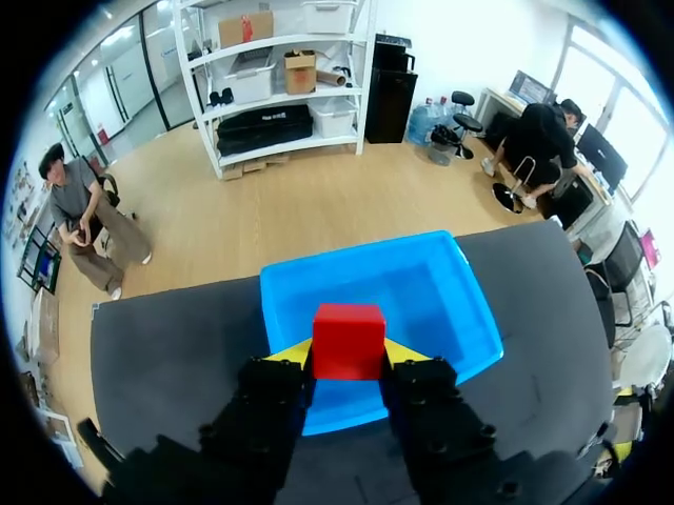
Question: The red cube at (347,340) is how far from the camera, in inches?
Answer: 4.0 in

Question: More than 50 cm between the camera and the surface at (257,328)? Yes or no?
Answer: No

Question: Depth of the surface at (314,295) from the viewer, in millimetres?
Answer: 270 mm

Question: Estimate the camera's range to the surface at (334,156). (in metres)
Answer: 1.599 m

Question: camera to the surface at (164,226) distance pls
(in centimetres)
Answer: 120.5 cm

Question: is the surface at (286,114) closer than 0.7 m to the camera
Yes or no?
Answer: No

